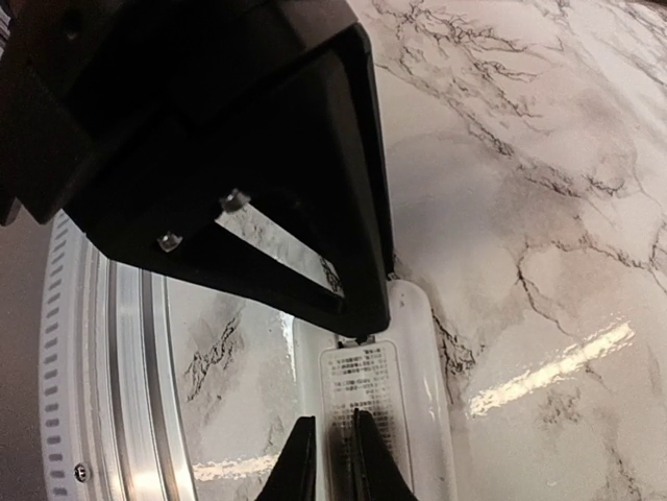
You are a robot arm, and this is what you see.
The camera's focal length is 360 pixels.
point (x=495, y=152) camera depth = 14.5 cm.
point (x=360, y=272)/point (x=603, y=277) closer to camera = Point (x=360, y=272).
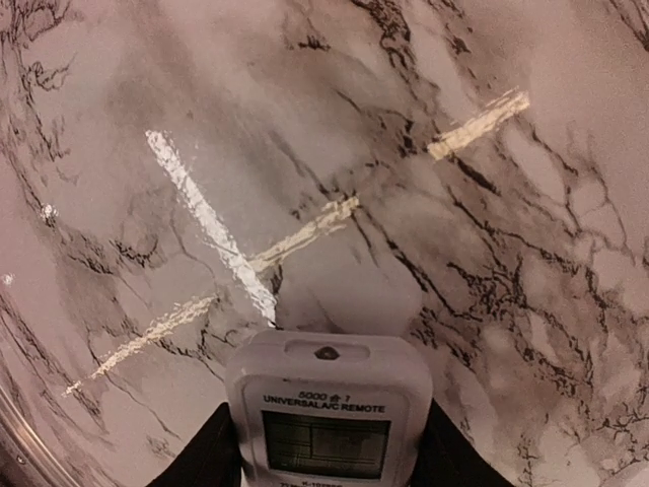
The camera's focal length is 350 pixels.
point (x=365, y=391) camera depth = 7.0 cm.
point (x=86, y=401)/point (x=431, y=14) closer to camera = Point (x=431, y=14).
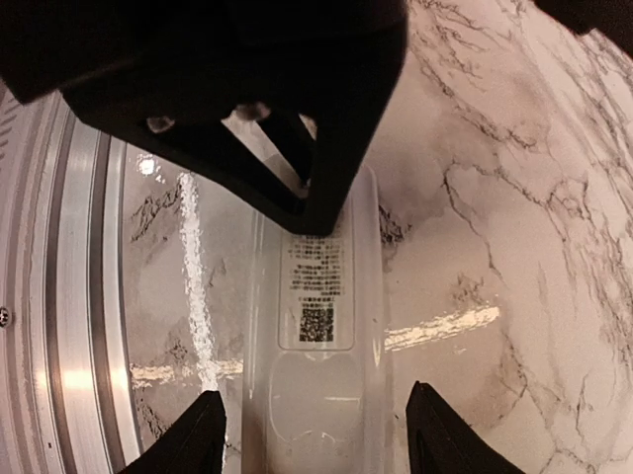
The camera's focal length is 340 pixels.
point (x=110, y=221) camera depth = 14.3 cm.
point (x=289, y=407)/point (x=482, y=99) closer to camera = Point (x=289, y=407).
